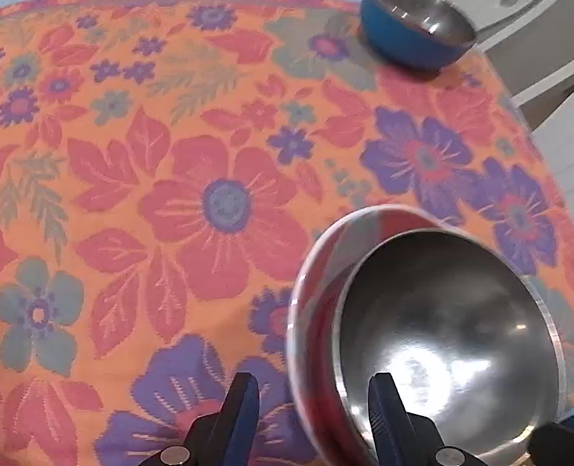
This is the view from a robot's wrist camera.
Comparing how far the point at (501, 435) and the point at (206, 345) are from the camera, the nearer is the point at (501, 435).
The picture puts the point at (426, 115) at a depth of 31.7 centimetres.
The camera's distance to the point at (425, 202) comes out to 26.5 centimetres.
Taking depth into account, the point at (425, 202) and the point at (283, 406) are 17.2 centimetres apart.
The point at (512, 376) appears at a camera distance of 15.2 centimetres.
Relative to the camera, the point at (85, 175) is deeper than the point at (283, 406) by 3.9 centimetres.
The real-world distance between the point at (512, 376) and the point at (426, 115) is approximately 24.0 centimetres.
